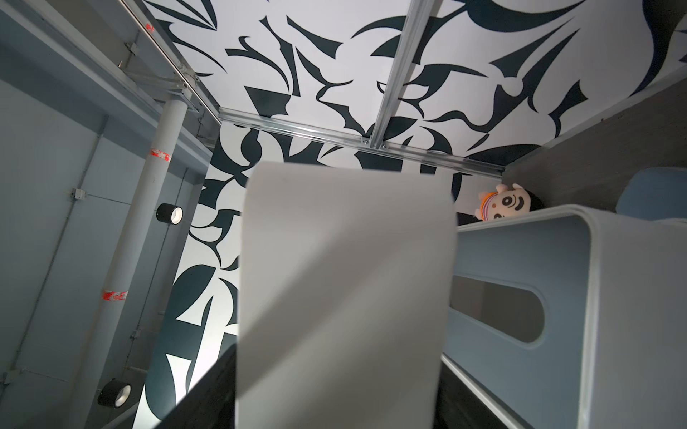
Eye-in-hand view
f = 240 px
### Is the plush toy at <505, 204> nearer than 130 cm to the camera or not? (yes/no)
yes

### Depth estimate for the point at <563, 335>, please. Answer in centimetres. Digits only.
12.3

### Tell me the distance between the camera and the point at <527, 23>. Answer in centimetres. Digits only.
36.4

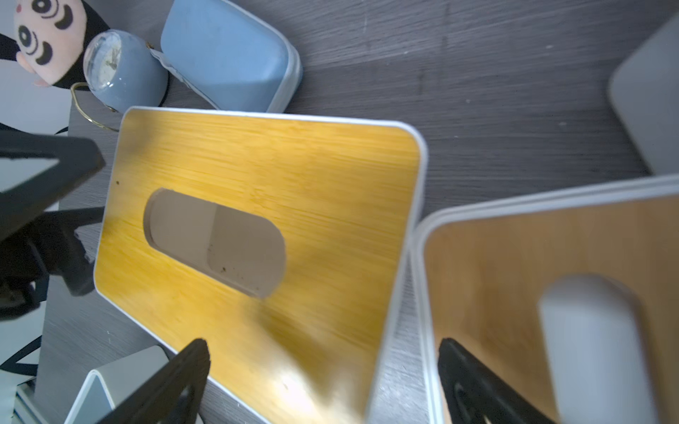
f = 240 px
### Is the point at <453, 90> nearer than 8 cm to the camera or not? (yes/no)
no

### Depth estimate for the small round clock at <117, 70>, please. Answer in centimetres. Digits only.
26.5

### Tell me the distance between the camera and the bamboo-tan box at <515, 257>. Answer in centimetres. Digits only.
9.9

